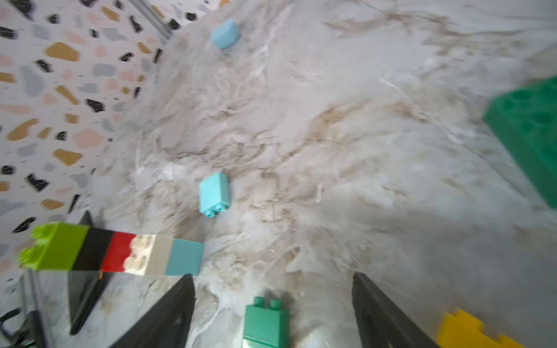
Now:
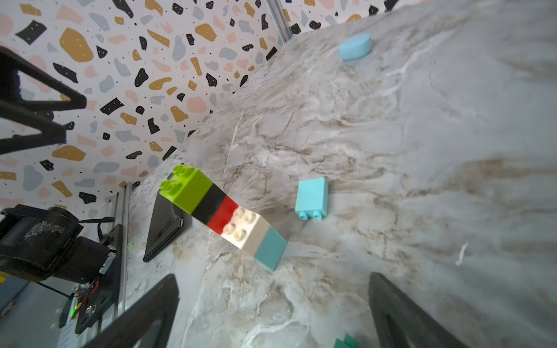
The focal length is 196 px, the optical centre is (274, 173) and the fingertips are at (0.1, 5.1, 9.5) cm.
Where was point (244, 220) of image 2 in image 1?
[142, 246]
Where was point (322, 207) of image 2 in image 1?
[221, 199]
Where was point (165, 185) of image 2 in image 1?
[24, 254]
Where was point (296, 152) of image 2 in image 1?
[196, 154]
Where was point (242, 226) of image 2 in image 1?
[142, 253]
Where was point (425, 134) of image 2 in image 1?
[287, 103]
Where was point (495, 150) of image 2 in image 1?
[329, 102]
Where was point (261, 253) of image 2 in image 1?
[172, 269]
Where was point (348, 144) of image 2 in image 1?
[236, 132]
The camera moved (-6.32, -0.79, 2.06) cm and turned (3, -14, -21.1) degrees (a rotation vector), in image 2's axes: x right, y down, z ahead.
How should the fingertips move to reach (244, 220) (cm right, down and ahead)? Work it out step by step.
Match in image 1: (142, 246)
Lens distortion: small
Without the rotation = (142, 246) rotated by (-3, 14, 21.1) degrees = (185, 209)
Disparity in x = 185 - 244 = -59 px
Pixels from centre = 185 - 274 = -89 px
Depth = (focal length * move right - pixels from centre * move ahead) / disparity = (196 * (-6.32) - (-89) * 2.06) / (-59) = (-1238.72 - (-183.34)) / (-59) = -1055.38 / (-59) = 17.9 cm
Right of the camera: about -2.7 cm
Down from the camera: about 4.1 cm
From the fingertips = (right, down, depth) - fingertips = (-2.7, 4.1, 17.9) - (0.1, 5.1, 9.5) = (-2.8, -1.0, 8.4) cm
If I closed now, would that point be between the fingertips? no
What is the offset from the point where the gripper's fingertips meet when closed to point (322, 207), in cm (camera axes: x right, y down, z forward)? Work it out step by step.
Match in image 1: (221, 199)
Lens distortion: small
Without the rotation = (221, 199) rotated by (-3, 14, 21.1) degrees = (262, 196)
Disparity in x = 262 - 322 = -60 px
Pixels from centre = 262 - 274 = -12 px
Depth = (focal length * move right - pixels from centre * move ahead) / disparity = (196 * (-6.32) - (-12) * 2.06) / (-60) = (-1238.72 - (-24.72)) / (-60) = -1214 / (-60) = 20.2 cm
Right of the camera: about 5.0 cm
Down from the camera: about 3.3 cm
From the fingertips = (right, down, depth) - fingertips = (5.0, 3.3, 20.2) - (0.1, 5.1, 9.5) = (4.9, -1.8, 10.7) cm
If I closed now, would that point be between the fingertips? no
